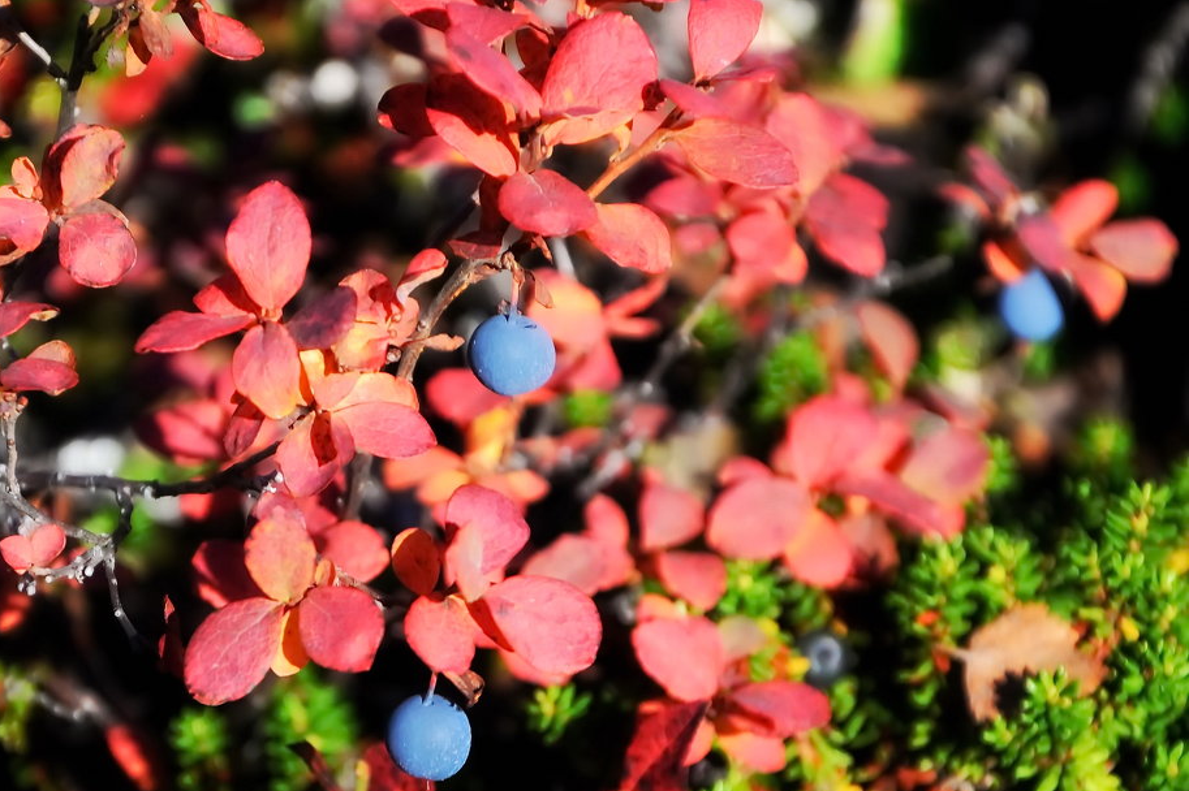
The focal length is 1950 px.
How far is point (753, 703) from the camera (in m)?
0.20
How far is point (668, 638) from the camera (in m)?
0.21
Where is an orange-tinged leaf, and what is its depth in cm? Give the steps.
Pixel: (1022, 655)
Endpoints: (965, 668), (1078, 642)
Span in pixels = √((1078 - 965)² + (668 - 642)²) = 116 px
True span ≈ 1.3 cm
Depth = focal length × true span / span in pixels = 1950 × 1.3 / 116 = 21.9 cm
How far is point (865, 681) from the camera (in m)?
0.23
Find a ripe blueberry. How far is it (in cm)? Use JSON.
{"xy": [512, 354], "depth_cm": 18.2}
